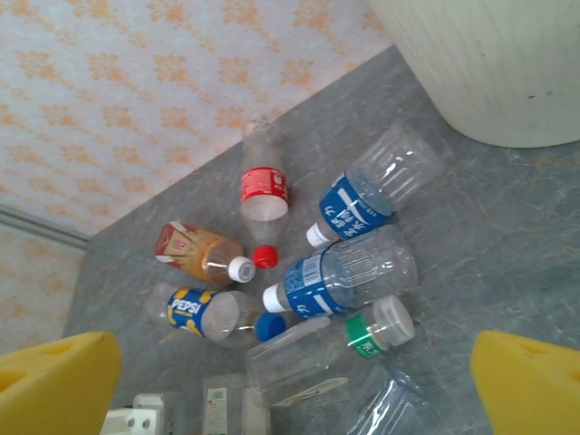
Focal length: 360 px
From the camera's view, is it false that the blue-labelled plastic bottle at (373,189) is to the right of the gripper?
no

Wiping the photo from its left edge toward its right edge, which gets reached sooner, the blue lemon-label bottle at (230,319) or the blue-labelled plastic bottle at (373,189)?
the blue lemon-label bottle

